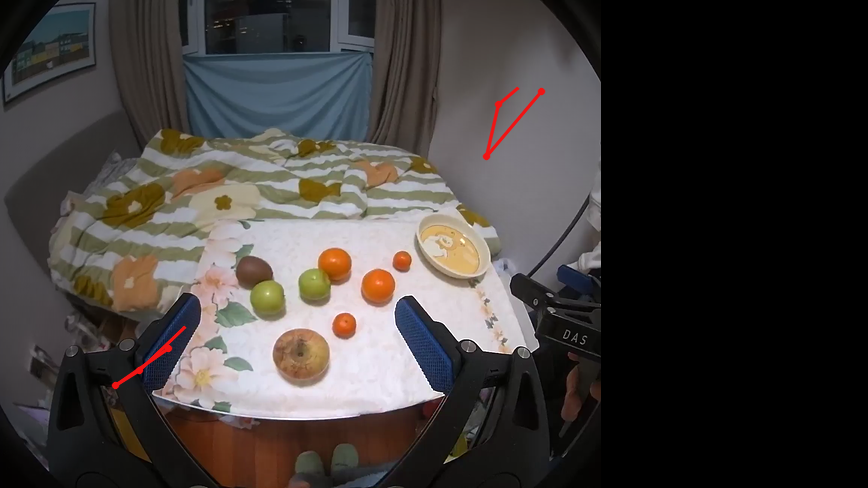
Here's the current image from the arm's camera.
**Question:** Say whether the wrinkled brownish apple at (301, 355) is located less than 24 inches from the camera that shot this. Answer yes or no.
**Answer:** Yes

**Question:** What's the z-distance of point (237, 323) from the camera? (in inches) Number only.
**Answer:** 13.3

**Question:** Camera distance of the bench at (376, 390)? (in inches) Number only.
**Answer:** 10.0

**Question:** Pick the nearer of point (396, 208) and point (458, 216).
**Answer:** point (458, 216)

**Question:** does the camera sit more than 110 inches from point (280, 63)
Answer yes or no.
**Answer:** No

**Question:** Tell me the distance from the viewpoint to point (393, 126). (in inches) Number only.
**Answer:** 54.2

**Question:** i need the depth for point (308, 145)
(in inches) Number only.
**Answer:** 50.2

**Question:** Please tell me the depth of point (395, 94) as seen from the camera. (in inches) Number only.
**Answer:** 47.9

